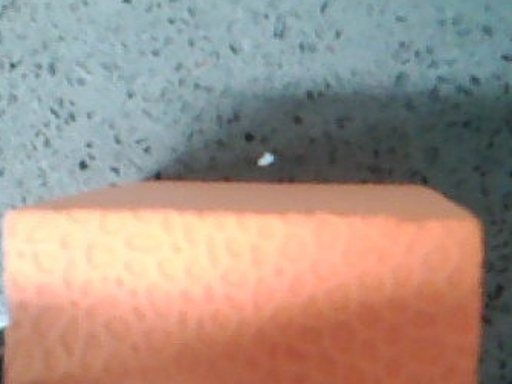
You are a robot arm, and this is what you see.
[request] Do the fingers need to come up or go down in the wrist cam's view to aim at the orange cube? Answer in a sentence.
[reply] Aiming the end effector at the orange cube requires, in the camera image, a move up.
[request] Estimate the distance from the camera to the orange cube. No need to be exact. Answer in a sentence.
[reply] From the viewpoint of this photo, the orange cube is 9 centimeters away.
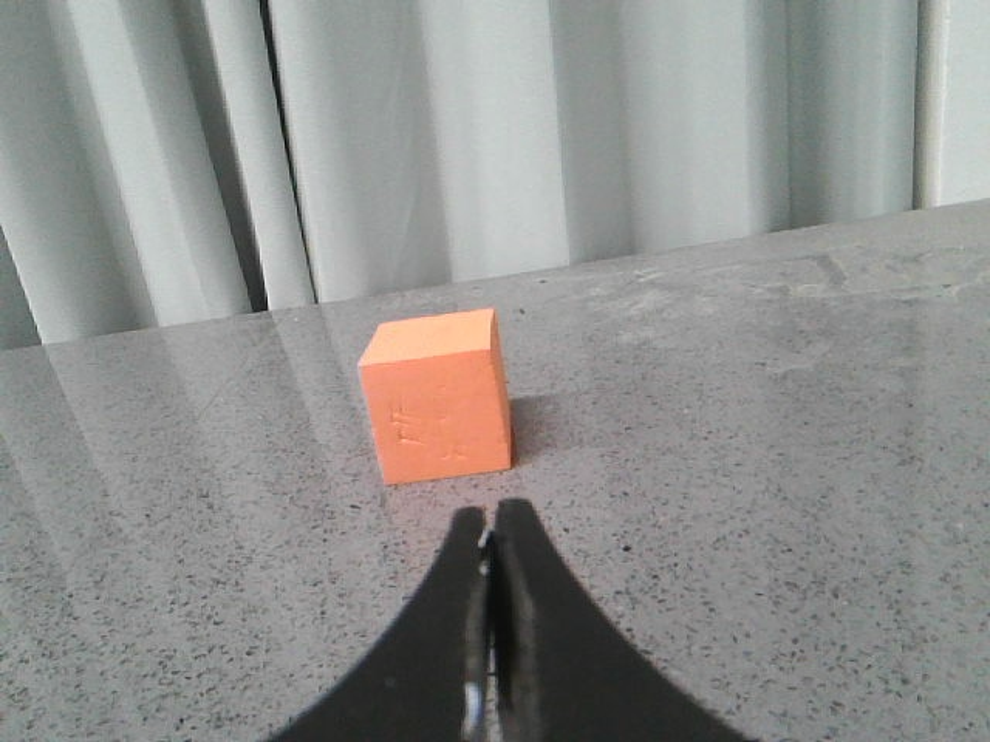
[request] Estimate the distance from the camera to the orange cube. No need to be exact. Answer in a sentence.
[reply] From the viewpoint of this photo, the orange cube is 33 centimeters away.
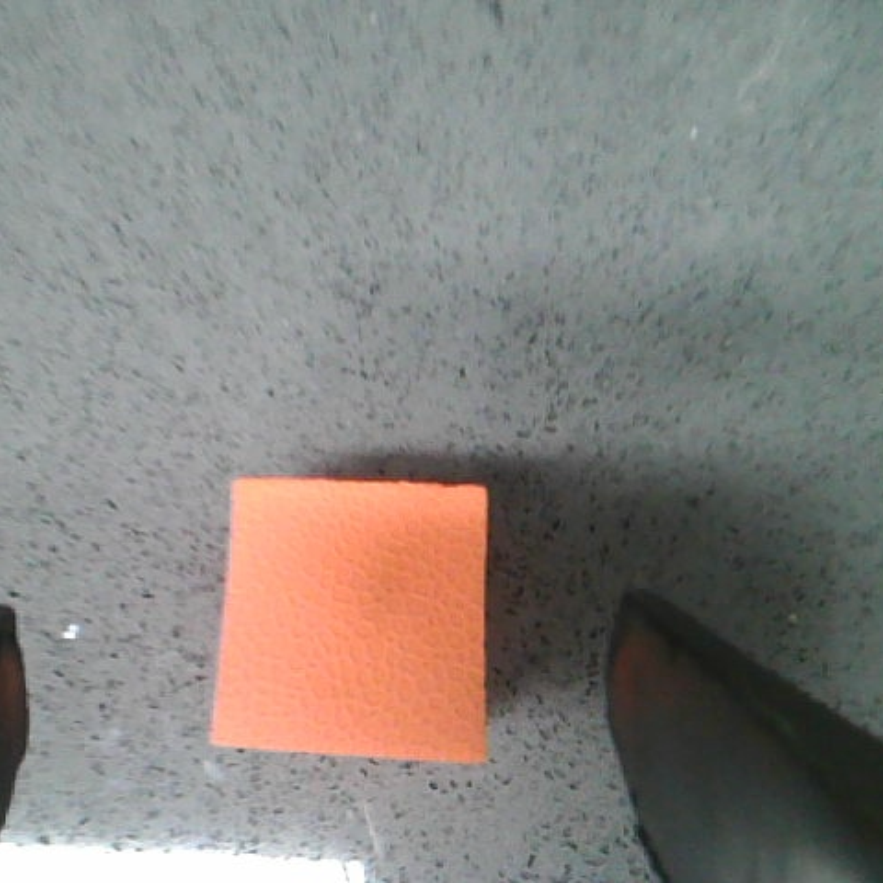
[request] Estimate the distance from the camera to the orange cube. No need to be exact. Answer in a sentence.
[reply] From the viewpoint of this photo, the orange cube is 20 centimeters away.
